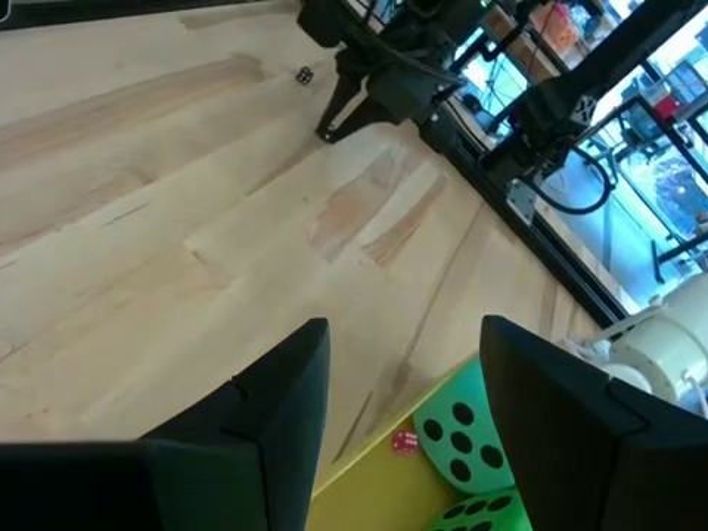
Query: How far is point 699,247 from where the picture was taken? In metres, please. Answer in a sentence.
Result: From the lens, point 699,247 is about 3.823 metres away.
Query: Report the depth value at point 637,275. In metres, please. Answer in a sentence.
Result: The distance from the camera to point 637,275 is 3.476 metres.
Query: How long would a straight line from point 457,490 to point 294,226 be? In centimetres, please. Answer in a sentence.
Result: Measured point to point, point 457,490 and point 294,226 are 24.5 centimetres apart.
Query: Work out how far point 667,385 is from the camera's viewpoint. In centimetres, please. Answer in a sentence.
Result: Point 667,385 lies at roughly 52.4 centimetres from the camera.
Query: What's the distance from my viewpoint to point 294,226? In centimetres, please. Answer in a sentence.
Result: Along the camera's viewing axis, point 294,226 is 41.0 centimetres out.
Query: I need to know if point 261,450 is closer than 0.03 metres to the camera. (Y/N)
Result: N
